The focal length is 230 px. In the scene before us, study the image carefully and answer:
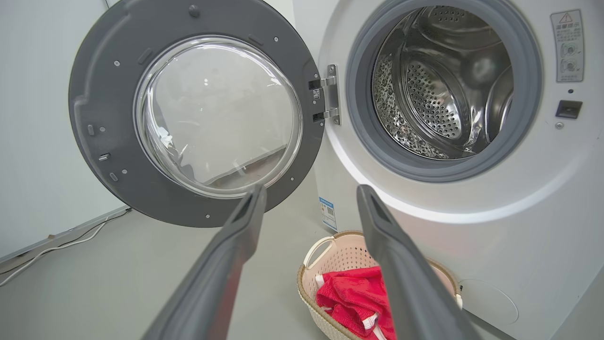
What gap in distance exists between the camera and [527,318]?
38.3cm

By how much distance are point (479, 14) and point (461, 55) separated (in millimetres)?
351

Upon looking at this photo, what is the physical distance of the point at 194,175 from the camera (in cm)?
39.0

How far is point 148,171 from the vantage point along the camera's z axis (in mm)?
387

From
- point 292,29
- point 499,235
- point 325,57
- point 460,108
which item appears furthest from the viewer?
point 460,108

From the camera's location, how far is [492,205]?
37.4cm

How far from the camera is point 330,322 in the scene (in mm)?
382

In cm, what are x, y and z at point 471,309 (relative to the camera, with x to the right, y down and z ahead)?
(35.0, 28.9, 46.6)

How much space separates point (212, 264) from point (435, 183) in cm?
46.8

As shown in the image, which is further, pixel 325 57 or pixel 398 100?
pixel 398 100

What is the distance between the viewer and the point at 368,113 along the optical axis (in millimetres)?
552

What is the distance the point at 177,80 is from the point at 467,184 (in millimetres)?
508

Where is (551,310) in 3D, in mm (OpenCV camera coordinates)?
(403, 227, 347)

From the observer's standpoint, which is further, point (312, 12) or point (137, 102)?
point (312, 12)

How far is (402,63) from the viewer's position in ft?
2.323

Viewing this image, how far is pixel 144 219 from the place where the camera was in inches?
39.79

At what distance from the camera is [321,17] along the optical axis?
18.16 inches

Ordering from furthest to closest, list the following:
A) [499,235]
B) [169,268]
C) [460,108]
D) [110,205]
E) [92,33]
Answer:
[110,205], [169,268], [460,108], [499,235], [92,33]

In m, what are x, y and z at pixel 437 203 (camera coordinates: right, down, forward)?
(0.266, 0.065, 0.450)

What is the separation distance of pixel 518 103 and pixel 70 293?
3.946 ft

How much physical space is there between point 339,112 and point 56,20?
3.272 feet

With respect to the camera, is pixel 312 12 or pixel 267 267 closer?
pixel 312 12

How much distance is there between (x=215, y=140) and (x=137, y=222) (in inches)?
34.65
